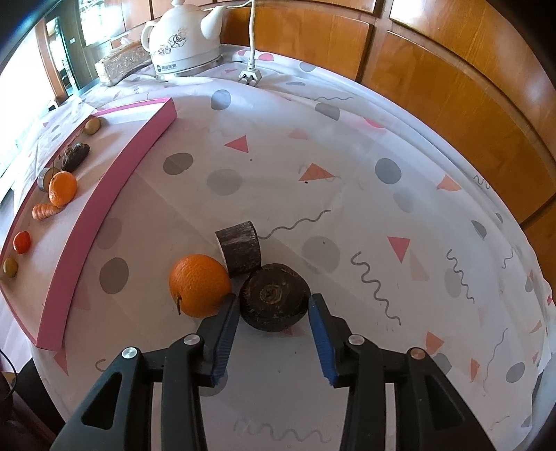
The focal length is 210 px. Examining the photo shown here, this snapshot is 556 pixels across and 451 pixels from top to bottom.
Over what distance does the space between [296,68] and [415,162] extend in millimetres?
265

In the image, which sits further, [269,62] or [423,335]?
[269,62]

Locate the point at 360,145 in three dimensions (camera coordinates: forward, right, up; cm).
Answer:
(20.4, 9.6, 10.7)

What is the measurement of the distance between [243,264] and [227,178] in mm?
93

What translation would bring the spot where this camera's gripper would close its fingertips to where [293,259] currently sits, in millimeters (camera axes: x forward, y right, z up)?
(28, 14, 24)

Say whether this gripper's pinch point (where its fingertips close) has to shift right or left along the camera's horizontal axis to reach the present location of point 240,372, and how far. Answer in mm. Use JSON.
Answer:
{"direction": "left", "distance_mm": 22}

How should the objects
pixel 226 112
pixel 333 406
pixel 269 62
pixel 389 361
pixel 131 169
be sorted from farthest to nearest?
pixel 269 62 → pixel 226 112 → pixel 131 169 → pixel 333 406 → pixel 389 361

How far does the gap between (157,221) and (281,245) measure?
0.104 metres

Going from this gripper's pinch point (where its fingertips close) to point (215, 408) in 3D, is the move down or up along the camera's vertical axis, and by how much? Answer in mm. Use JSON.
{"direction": "down", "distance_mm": 73}

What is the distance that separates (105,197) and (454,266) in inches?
13.71

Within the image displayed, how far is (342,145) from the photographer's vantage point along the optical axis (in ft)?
0.684

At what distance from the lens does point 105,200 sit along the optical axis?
14.8 cm

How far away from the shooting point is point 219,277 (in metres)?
0.118

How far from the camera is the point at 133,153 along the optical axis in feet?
0.552

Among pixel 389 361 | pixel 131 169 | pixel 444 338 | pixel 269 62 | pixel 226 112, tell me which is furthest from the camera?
pixel 269 62

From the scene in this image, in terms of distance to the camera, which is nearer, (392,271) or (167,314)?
(167,314)

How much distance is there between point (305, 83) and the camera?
280 millimetres

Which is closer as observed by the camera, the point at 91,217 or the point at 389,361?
the point at 389,361

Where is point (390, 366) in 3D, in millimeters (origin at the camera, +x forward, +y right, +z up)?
(62, 44, -47)

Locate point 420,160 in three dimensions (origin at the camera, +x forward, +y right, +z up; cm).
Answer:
(18.1, 16.2, 9.0)

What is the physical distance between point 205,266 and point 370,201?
15.9 centimetres

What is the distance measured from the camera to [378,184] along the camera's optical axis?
0.196m

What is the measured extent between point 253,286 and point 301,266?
5.3cm

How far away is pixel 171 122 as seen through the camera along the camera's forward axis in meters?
0.216

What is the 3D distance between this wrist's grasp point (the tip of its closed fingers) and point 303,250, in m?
0.049

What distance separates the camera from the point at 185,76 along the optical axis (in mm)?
304

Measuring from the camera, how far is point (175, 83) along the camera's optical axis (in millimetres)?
272
